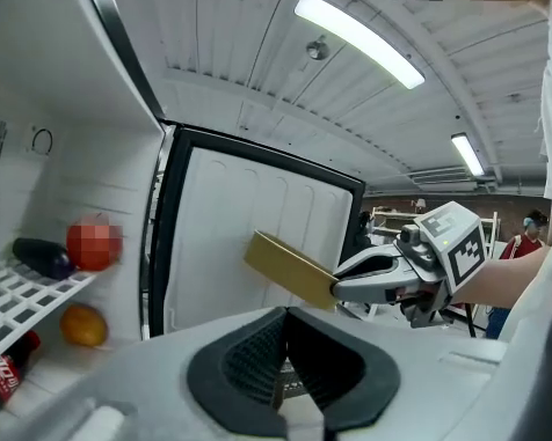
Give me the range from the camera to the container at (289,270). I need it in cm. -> 21.6
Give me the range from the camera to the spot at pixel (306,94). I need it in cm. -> 215.2
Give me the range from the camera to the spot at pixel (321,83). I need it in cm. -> 187.6
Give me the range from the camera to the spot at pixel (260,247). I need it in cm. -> 22.8
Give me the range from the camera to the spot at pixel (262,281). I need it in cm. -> 33.4
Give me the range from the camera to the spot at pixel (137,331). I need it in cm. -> 26.1
